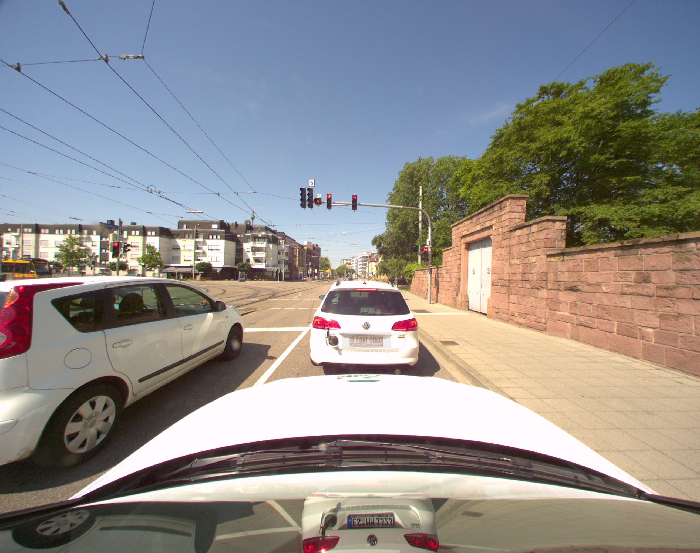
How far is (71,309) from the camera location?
2209 millimetres

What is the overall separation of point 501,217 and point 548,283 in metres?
2.85

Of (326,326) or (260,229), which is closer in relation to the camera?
(326,326)

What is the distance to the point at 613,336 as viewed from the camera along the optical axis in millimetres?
4736

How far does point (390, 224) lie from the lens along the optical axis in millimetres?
28577

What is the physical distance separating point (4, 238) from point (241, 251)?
53.1 meters

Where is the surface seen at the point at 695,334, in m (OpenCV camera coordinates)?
(4.67, 0.80, 3.59)

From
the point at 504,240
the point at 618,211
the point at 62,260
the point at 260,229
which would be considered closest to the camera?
the point at 504,240

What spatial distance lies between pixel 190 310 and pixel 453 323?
6.93m

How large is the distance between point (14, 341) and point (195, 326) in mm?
1883

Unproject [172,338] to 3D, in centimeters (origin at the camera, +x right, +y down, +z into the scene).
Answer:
(-223, 76, 319)

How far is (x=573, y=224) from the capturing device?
12643 millimetres

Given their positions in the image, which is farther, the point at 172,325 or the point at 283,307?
the point at 283,307

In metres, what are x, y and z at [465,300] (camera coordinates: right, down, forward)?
(4.80, 1.08, 11.34)

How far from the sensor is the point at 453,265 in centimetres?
1242

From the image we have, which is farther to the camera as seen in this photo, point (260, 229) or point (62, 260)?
point (260, 229)

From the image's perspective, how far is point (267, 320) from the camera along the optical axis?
29.5 ft

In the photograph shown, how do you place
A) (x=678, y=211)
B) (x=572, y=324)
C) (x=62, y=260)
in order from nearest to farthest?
(x=572, y=324) < (x=678, y=211) < (x=62, y=260)

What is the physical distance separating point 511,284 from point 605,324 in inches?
120

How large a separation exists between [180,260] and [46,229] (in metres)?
30.7

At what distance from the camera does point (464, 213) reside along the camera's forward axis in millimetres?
15573

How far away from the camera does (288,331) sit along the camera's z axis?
23.3 feet

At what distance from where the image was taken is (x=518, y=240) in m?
7.50
